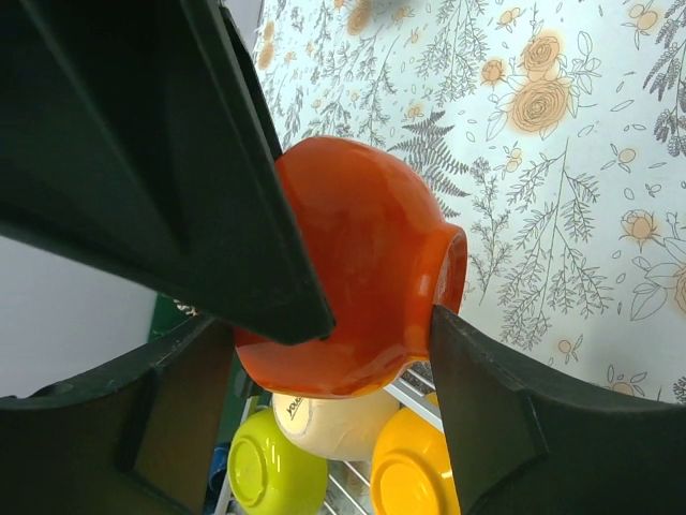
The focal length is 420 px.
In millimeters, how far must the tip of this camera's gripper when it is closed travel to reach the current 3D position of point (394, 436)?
160

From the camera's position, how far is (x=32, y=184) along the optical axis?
0.243ft

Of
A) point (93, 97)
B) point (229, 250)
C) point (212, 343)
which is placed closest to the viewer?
point (93, 97)

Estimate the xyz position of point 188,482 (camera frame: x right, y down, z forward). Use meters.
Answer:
(-0.036, 0.054, 0.102)

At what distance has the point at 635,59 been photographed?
0.273 m

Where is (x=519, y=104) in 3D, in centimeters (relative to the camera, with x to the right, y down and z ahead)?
(14.6, -12.3, 32.8)

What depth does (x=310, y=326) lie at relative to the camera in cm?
9.7

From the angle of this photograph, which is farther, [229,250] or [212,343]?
[212,343]

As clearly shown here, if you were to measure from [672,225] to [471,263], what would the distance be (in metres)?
0.134

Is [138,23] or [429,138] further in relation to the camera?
[429,138]

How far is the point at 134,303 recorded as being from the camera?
63.1cm

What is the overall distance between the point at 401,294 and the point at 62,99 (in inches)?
4.03

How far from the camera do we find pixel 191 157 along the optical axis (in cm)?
8.0

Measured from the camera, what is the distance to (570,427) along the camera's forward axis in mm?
57

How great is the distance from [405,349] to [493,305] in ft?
0.681

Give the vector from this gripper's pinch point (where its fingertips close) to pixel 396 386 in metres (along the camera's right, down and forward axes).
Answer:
(0.041, 0.062, 0.120)

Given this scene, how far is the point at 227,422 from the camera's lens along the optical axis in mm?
480

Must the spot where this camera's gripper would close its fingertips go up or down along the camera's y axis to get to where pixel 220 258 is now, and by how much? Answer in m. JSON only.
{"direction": "up", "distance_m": 0.019}

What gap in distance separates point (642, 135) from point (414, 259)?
8.94 inches

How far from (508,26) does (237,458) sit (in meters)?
0.452

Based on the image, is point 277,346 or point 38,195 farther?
point 277,346

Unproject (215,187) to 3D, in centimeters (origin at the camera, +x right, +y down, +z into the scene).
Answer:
(-2.3, -1.5, 8.3)

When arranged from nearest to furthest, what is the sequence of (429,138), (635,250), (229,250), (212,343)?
(229,250) < (212,343) < (635,250) < (429,138)

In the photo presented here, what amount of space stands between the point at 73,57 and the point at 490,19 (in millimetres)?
383

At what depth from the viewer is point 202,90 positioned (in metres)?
0.074

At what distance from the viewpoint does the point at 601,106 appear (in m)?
0.284

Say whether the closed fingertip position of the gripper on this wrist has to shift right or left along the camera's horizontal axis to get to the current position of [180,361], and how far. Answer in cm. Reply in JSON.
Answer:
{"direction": "left", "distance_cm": 3.4}
